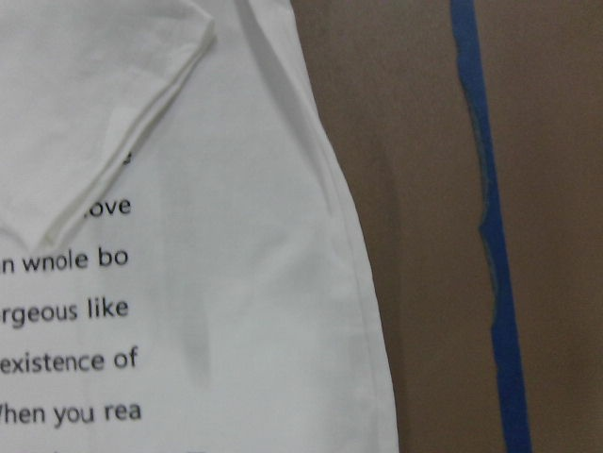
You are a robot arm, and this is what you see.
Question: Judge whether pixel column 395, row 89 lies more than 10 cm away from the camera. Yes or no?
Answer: Yes.

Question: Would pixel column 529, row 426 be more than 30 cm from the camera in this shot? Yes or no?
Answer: No.

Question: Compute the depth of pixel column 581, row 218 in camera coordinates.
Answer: Roughly 17.2 cm.

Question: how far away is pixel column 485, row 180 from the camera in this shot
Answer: Roughly 17.8 cm.

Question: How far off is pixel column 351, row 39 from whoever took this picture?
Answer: Roughly 18.7 cm.

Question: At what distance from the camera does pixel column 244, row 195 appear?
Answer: Roughly 18.8 cm.

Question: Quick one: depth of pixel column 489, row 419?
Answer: Roughly 17.2 cm.

